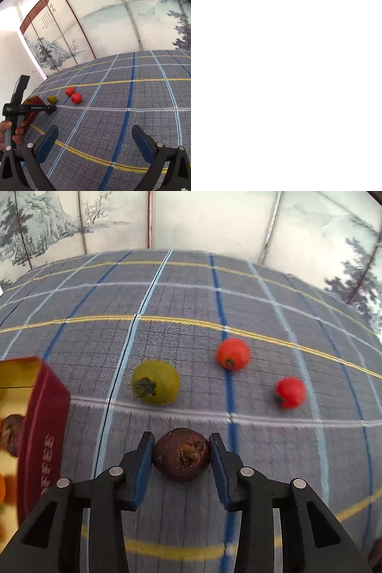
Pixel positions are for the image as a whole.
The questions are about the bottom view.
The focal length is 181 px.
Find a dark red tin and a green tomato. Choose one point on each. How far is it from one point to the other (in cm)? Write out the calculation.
Dark red tin: at (41, 426), depth ≈ 9.7 cm
Green tomato: at (155, 382), depth ≈ 12.5 cm
Gap in the image plane ≈ 8.5 cm
Depth gap = 12.5 - 9.7 = 2.8 cm
Total distance = √(gap in the image plane² + depth gap²) = √(8.5² + 2.8²) = 8.9 cm
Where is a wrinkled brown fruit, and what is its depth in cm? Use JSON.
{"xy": [182, 454], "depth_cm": 9.7}
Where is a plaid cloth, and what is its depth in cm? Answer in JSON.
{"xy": [185, 303], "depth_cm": 22.8}
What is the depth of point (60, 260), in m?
0.368
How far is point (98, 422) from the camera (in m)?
0.137
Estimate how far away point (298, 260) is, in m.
0.511
